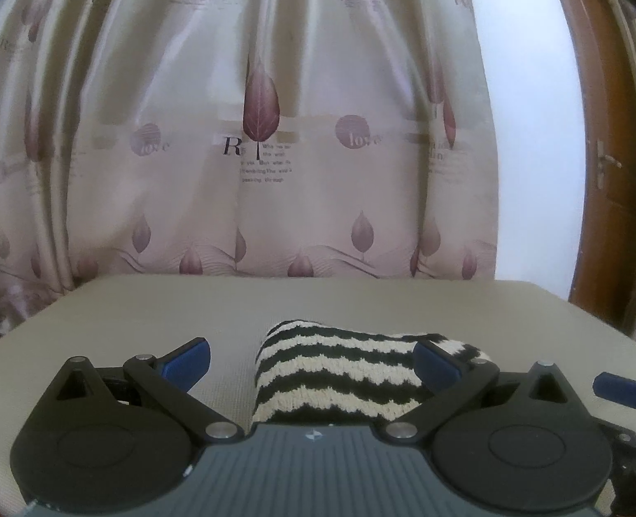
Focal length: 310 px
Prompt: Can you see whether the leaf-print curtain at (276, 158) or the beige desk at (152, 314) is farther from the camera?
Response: Probably the leaf-print curtain.

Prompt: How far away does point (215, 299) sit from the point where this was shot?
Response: The depth is 53.0 cm.

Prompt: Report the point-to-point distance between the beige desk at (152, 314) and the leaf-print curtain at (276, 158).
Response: That's roughly 37.1 cm.

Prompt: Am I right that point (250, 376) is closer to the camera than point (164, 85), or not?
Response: yes

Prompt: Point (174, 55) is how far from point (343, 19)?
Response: It comes to 39.8 cm.

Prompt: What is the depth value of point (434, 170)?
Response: 61.8 cm or so.

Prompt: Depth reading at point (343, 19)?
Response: The camera is 54.4 cm from point (343, 19).

